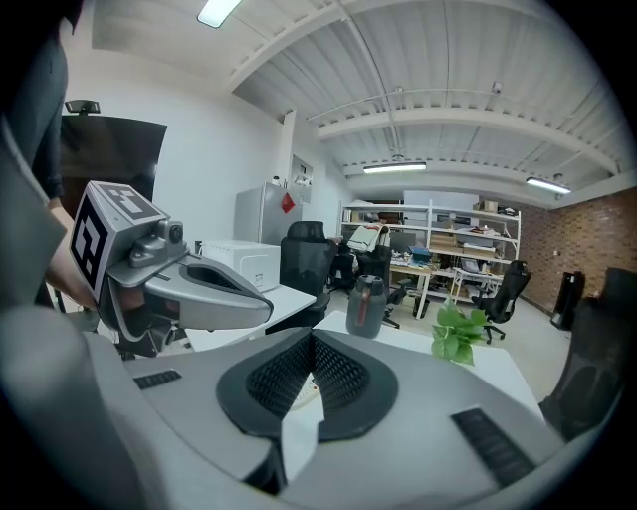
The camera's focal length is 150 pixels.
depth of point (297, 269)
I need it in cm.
126.1
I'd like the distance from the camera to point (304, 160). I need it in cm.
200.8
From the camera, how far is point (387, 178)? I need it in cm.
329.4
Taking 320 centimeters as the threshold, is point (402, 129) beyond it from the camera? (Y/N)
N
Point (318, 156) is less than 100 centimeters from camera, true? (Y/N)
N
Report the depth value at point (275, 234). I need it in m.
1.340
